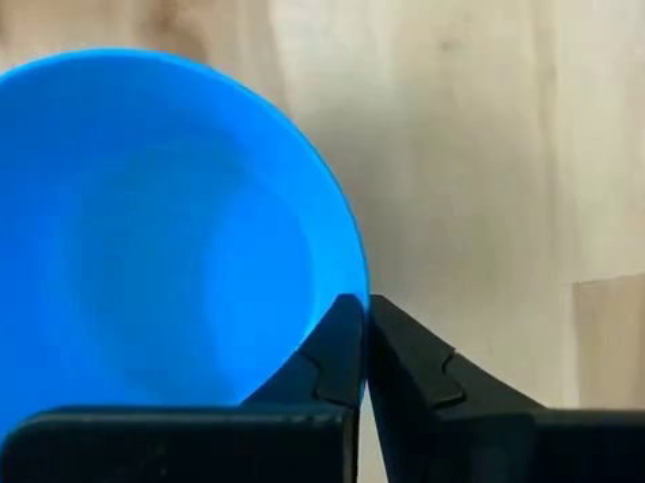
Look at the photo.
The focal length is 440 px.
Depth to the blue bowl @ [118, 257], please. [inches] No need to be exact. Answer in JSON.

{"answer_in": 6}

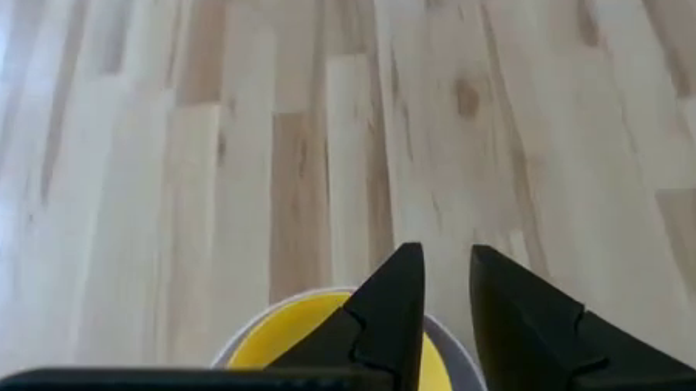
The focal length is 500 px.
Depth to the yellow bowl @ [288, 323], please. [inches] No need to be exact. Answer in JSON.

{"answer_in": 10}

